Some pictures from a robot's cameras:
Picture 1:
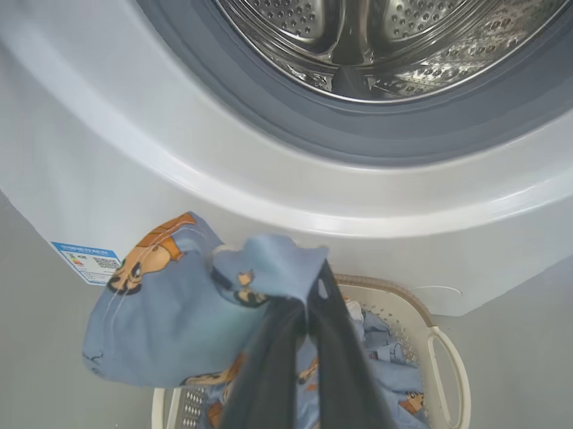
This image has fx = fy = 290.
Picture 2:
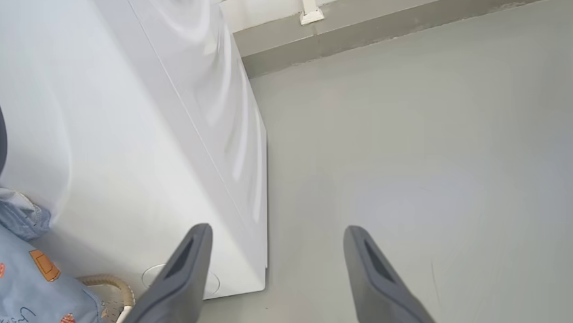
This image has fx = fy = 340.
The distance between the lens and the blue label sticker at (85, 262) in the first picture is 35.2 centimetres.
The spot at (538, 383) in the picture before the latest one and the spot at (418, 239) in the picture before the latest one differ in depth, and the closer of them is the spot at (418, 239) in the picture before the latest one.
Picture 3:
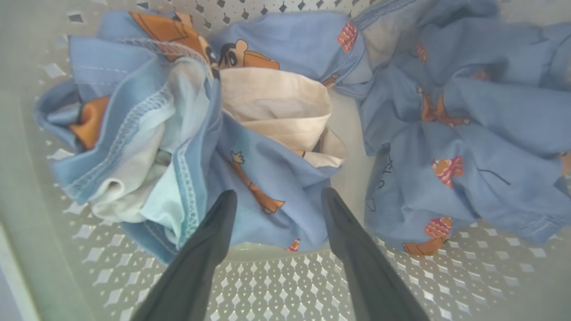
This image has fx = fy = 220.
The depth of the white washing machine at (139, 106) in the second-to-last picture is 27.0 centimetres.
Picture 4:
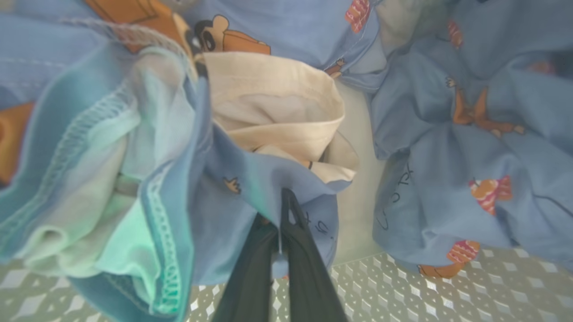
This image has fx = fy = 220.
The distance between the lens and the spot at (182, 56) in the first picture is 17.1 centimetres.
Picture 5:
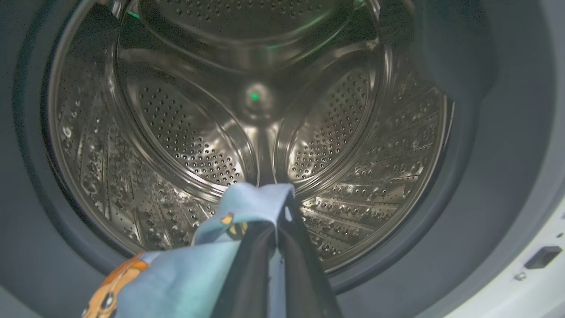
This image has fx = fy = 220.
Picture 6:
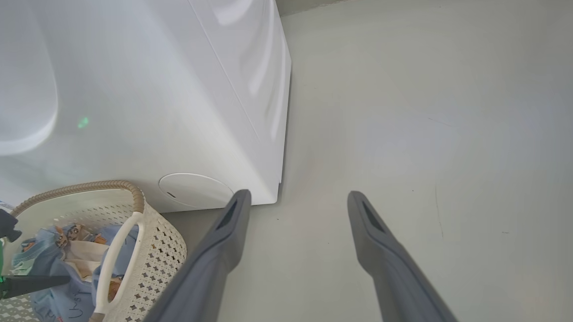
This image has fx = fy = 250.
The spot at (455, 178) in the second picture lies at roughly 54.7 centimetres from the camera.
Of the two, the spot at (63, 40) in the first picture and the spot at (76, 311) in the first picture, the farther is the spot at (76, 311) in the first picture.
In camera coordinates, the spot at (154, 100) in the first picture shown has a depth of 19.2 centimetres.
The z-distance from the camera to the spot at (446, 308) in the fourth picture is 13.8 centimetres.
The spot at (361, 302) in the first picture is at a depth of 37.7 centimetres.
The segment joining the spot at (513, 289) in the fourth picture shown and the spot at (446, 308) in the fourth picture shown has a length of 4.2 centimetres.
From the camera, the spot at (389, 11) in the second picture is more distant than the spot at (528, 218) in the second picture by 45.4 centimetres.
